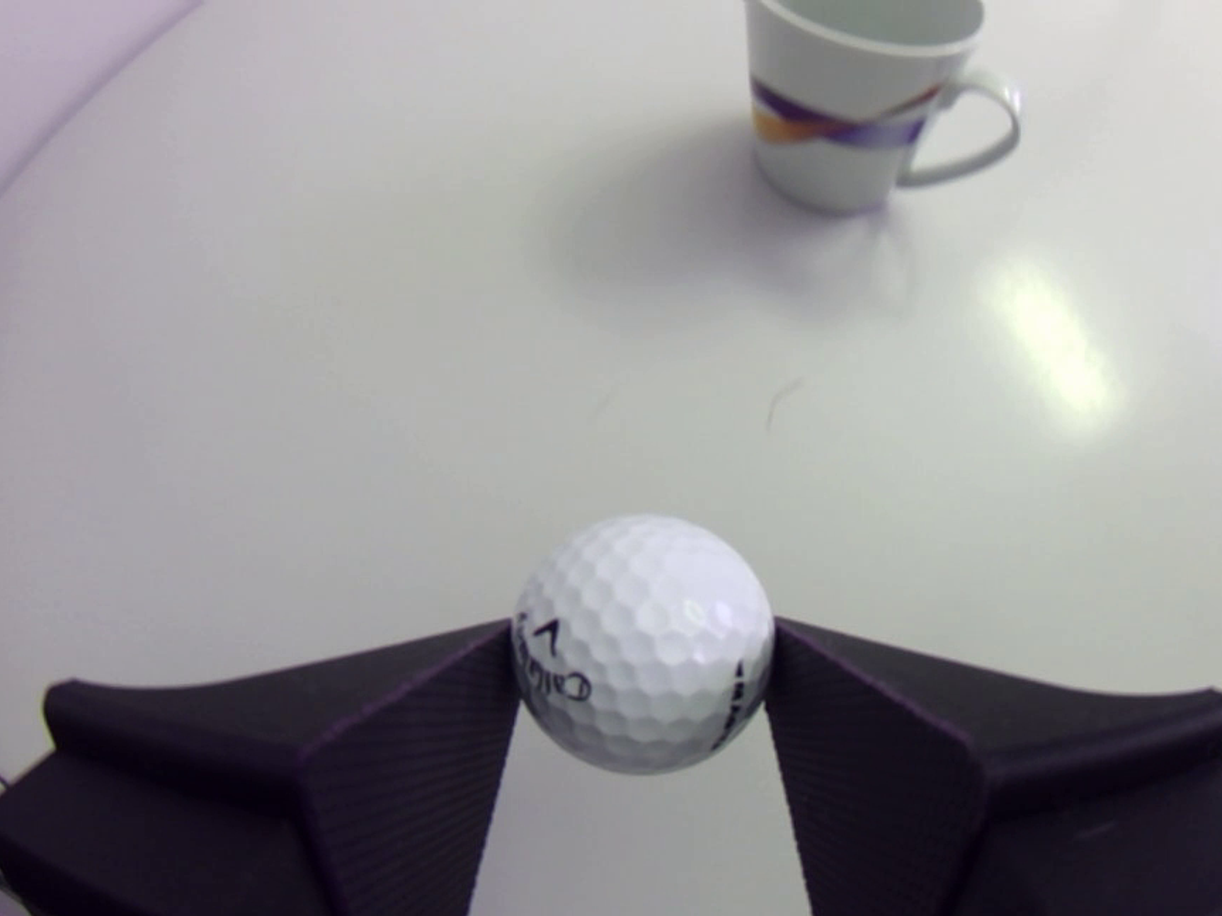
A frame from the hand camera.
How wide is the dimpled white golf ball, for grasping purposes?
4.9cm
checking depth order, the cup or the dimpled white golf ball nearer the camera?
The dimpled white golf ball
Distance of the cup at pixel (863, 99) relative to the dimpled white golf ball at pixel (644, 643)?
16.6cm
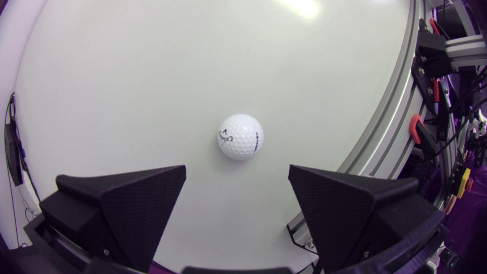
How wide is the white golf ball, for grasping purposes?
4.2cm
